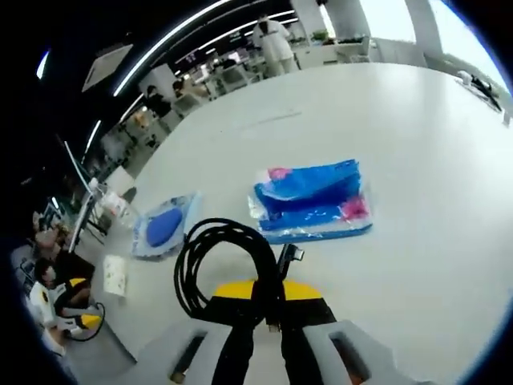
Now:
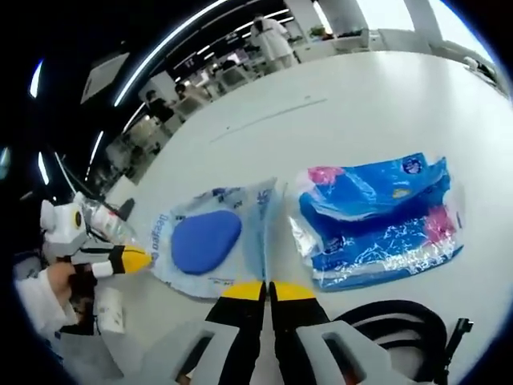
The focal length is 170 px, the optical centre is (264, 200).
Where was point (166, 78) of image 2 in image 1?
[166, 70]
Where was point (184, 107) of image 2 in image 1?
[182, 103]
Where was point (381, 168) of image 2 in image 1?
[318, 169]
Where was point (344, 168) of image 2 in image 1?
[293, 169]
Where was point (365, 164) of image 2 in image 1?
[308, 166]
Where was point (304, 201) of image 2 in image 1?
[258, 187]
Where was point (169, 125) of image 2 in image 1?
[166, 120]
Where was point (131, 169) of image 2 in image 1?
[125, 160]
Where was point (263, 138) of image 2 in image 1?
[246, 143]
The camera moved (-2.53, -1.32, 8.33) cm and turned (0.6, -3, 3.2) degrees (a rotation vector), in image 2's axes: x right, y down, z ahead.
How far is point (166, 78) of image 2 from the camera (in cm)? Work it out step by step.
Same point in image 1: (166, 70)
Lens distortion: too large to triangulate
Estimated depth ≈ 319.8 cm
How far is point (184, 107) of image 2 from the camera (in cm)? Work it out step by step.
Same point in image 1: (182, 103)
Lens distortion: too large to triangulate
Estimated depth ≈ 217.3 cm
